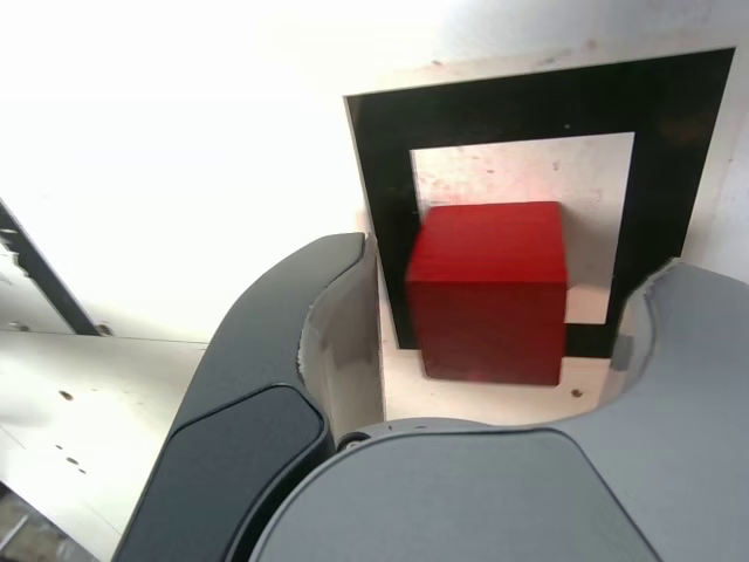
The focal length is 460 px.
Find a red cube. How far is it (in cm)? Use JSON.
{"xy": [487, 269], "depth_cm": 11.8}
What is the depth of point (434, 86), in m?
0.128
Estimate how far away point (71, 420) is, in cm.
33.5
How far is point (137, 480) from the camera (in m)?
0.379
